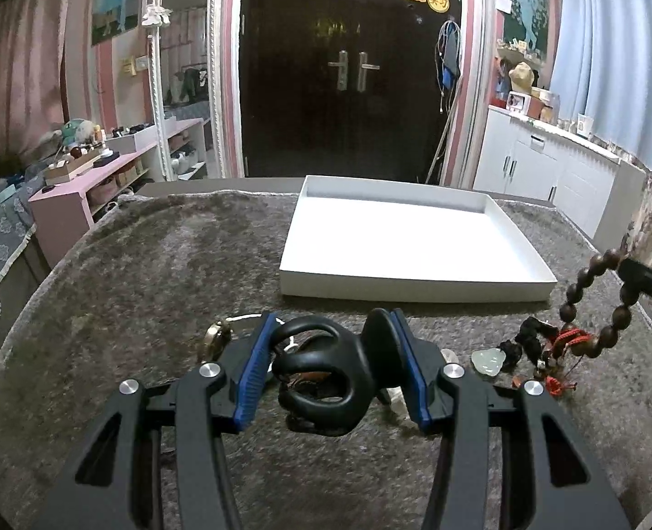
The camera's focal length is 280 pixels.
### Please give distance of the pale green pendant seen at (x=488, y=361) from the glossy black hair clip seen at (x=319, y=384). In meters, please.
0.196 m

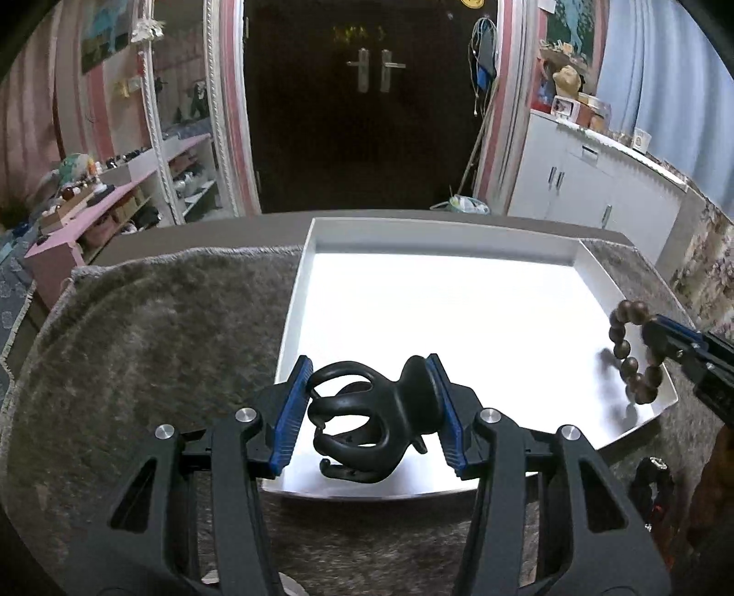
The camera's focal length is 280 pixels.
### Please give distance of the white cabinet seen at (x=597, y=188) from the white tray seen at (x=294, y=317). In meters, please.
1.262 m

